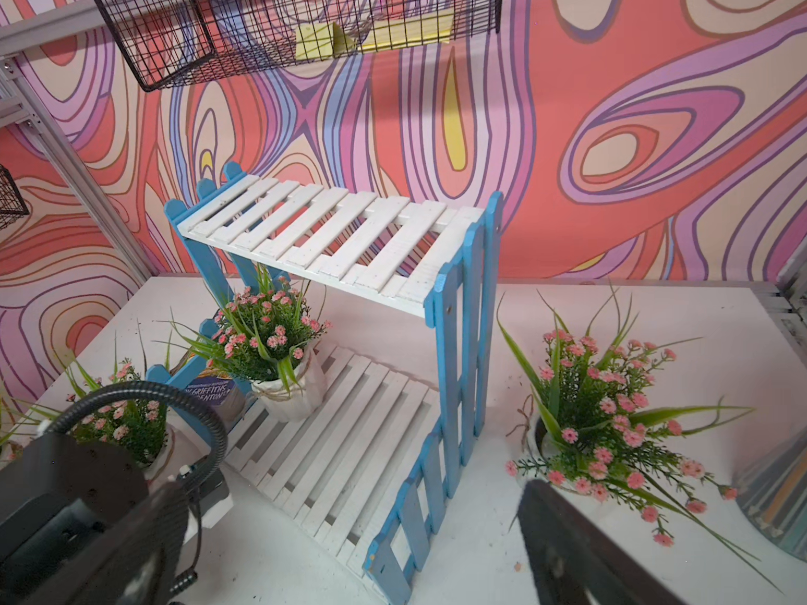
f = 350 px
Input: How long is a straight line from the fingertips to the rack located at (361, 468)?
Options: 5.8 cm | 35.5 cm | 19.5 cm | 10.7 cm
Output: 35.5 cm
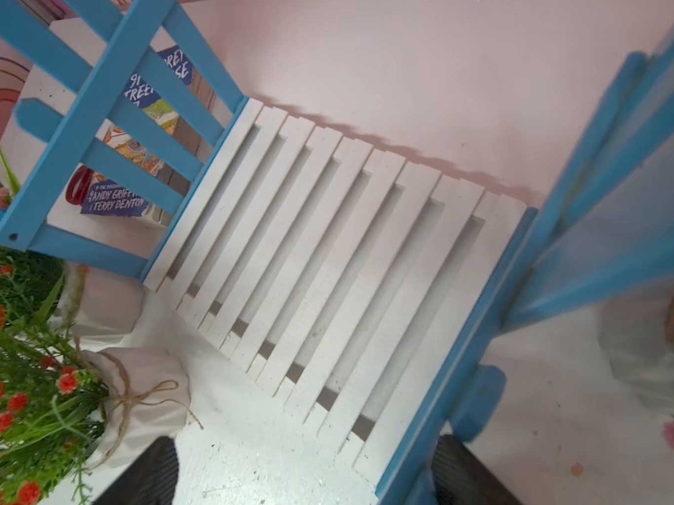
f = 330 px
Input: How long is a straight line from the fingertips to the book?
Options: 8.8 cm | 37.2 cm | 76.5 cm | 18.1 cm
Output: 37.2 cm
